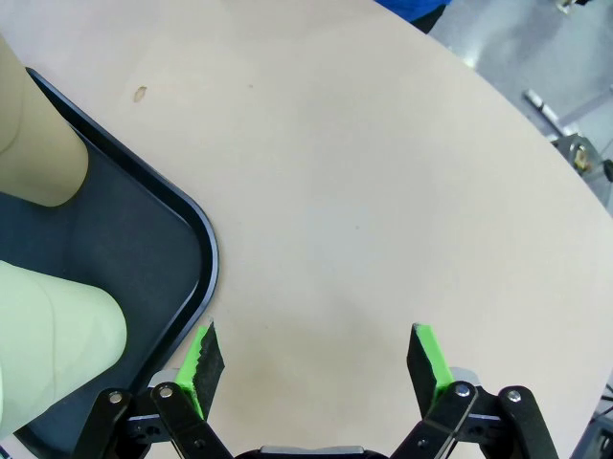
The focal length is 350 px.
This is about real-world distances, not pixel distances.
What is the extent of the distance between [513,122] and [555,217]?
10.7 cm

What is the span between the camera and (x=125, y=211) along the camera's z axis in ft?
0.770

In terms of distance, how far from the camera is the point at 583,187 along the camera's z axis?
31.1 centimetres

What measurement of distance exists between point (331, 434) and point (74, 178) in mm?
279

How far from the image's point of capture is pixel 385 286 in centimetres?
26.0

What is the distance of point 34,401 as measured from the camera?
0.318 feet

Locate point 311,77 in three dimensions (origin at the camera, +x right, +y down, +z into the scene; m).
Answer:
(0.000, -0.140, 0.280)

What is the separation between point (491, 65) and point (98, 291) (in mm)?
1879

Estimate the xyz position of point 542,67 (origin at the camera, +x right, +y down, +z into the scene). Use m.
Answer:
(1.342, -0.997, 1.523)

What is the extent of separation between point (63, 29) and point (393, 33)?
35.3 centimetres

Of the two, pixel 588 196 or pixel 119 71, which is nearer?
pixel 119 71

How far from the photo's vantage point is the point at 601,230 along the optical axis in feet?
1.005

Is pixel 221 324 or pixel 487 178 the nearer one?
pixel 221 324

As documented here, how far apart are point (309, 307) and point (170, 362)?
112mm

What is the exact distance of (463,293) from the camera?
0.269 meters

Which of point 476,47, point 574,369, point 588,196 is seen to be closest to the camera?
point 574,369

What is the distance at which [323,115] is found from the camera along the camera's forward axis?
27.6 cm

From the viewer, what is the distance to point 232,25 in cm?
27.8

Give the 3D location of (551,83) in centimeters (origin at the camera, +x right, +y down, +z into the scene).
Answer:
(137.3, -89.0, 151.0)

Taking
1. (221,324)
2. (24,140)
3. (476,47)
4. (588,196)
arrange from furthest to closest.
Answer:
1. (476,47)
2. (588,196)
3. (221,324)
4. (24,140)

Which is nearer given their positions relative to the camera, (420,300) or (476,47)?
(420,300)

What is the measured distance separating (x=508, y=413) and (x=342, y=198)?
20.8cm

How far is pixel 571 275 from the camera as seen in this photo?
289mm
